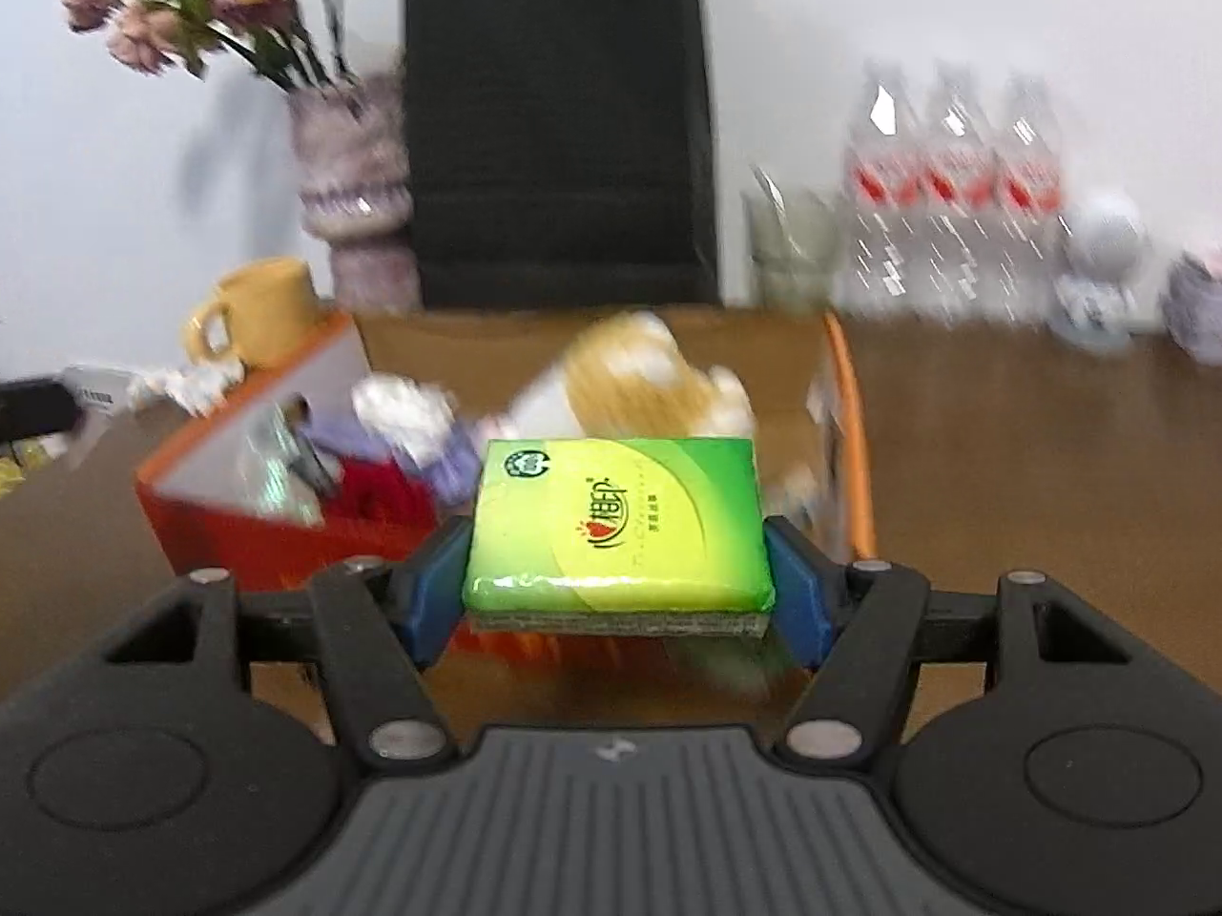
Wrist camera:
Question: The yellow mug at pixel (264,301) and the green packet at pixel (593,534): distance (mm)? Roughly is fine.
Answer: 558 mm

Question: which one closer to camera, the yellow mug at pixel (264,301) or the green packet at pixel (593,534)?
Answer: the green packet

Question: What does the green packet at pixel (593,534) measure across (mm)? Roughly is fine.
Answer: 54 mm

